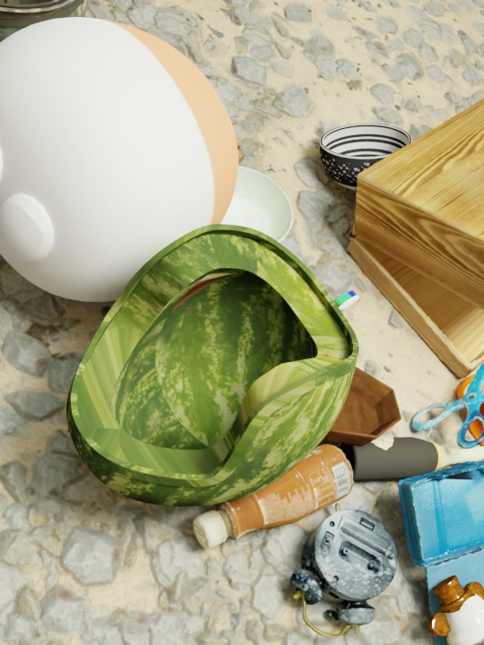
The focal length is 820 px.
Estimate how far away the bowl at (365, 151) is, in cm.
108.4
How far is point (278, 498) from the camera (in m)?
0.783
